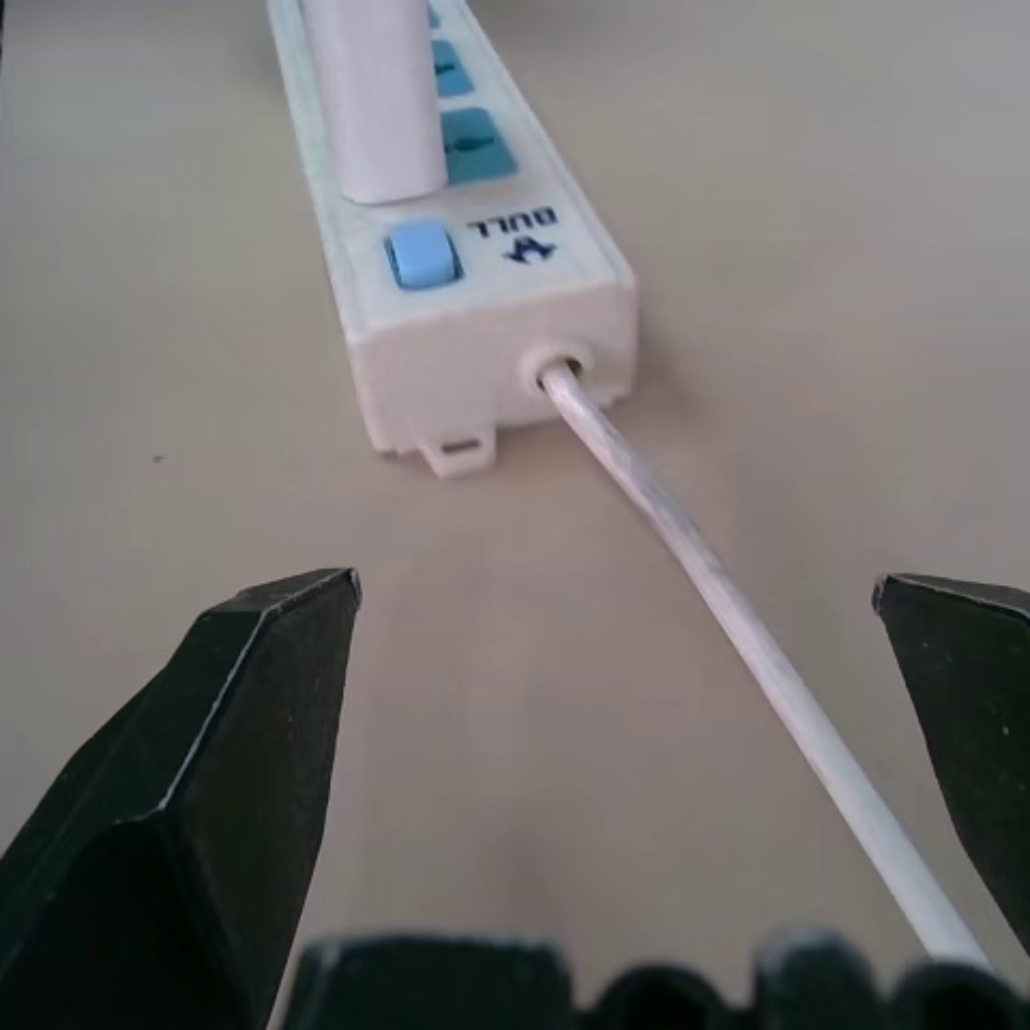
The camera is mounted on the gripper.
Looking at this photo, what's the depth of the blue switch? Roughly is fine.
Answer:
about 17 centimeters
